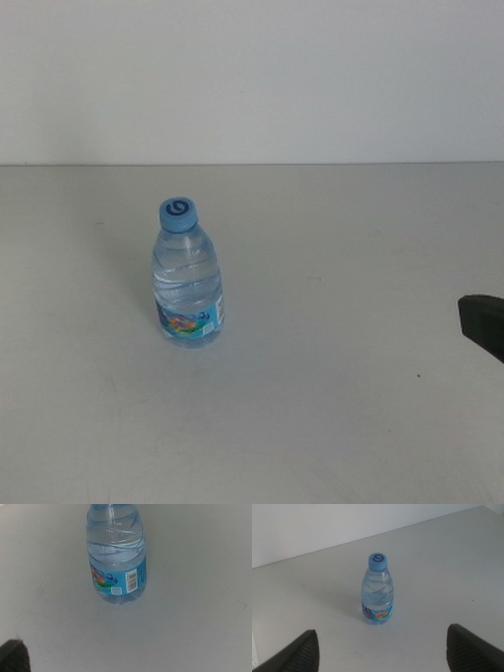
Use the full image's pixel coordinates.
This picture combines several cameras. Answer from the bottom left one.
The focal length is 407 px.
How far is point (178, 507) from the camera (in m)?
0.612
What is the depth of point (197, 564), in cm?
52.5
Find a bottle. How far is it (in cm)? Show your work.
Position in the image: (114, 539)
Edges: (87, 536), (144, 533)
Size in the image = √((144 − 87)² + (536 − 533)²) = 57 px
True size ≈ 6.0 cm
Distance from the camera = focal length × true size ÷ size in the image = 407 × 6.0 ÷ 57 = 42.8 cm
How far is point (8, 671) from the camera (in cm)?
10.0
